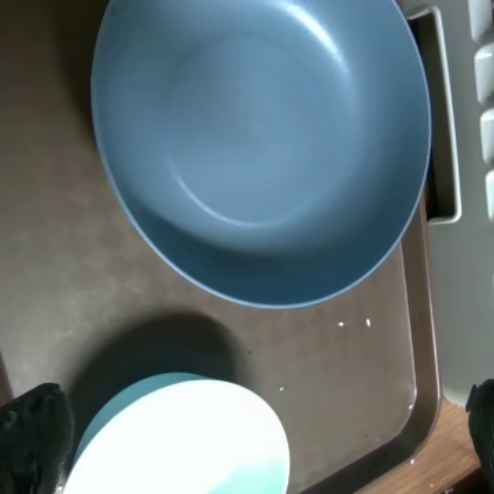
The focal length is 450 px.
(1) Is the brown tray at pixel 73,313 leftward or rightward of the gripper? Tell me briefly.
Solution: Left, judging by the image.
(2) Let me know the depth of the brown tray. [cm] Answer in a sentence.
Solution: The depth is 23.5 cm.
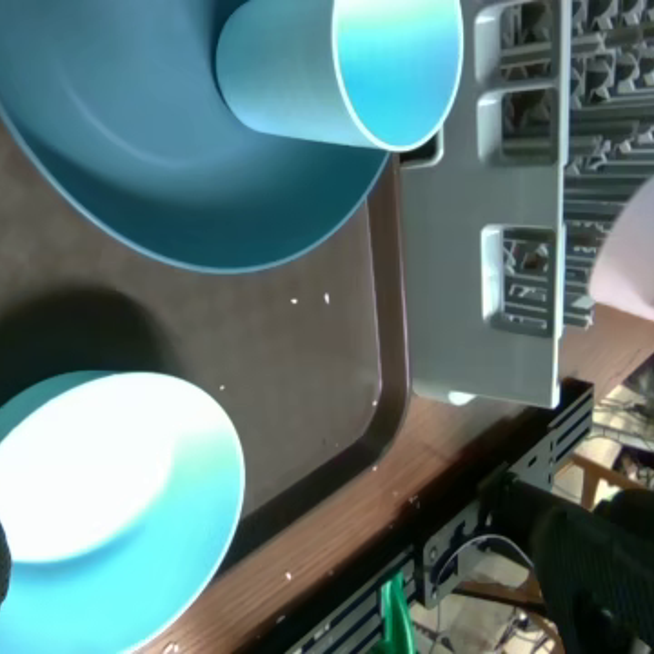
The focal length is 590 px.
(3) Is the light-blue bowl at pixel 69,611 leftward or rightward of the gripper? Tell me briefly.
Solution: Left, judging by the image.
(4) Let me know the depth of the small light-blue cup at pixel 336,66. [cm] Answer in a sentence.
Solution: The depth is 19.5 cm.
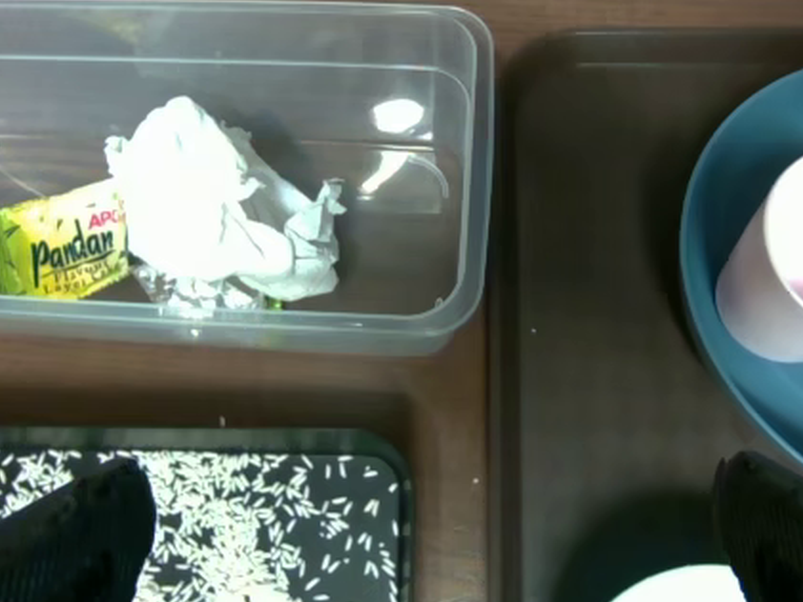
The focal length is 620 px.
(5) Is the white tissue leftward or rightward of the gripper? Tell me briefly.
Solution: Left, judging by the image.
(6) Let me know the depth of the white tissue. [cm] Answer in a sentence.
Solution: The depth is 25.3 cm.
